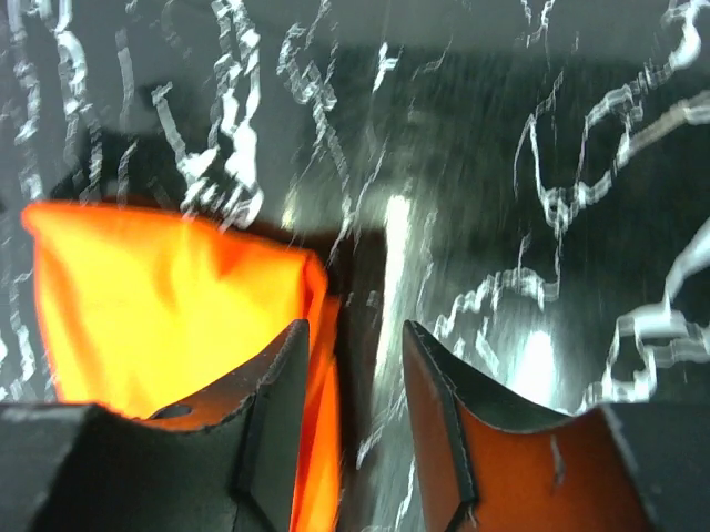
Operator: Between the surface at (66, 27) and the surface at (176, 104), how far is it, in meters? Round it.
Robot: Just about 0.10 meters.
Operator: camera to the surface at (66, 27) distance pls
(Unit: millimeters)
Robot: 253 millimeters, roughly.
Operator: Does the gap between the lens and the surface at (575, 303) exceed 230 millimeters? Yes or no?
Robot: No
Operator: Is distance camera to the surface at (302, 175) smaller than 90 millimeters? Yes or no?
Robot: No
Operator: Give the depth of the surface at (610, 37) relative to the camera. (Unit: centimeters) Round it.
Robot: The camera is 14 centimeters from the surface at (610, 37).
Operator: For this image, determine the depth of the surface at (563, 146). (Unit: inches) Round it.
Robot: Maybe 6 inches.
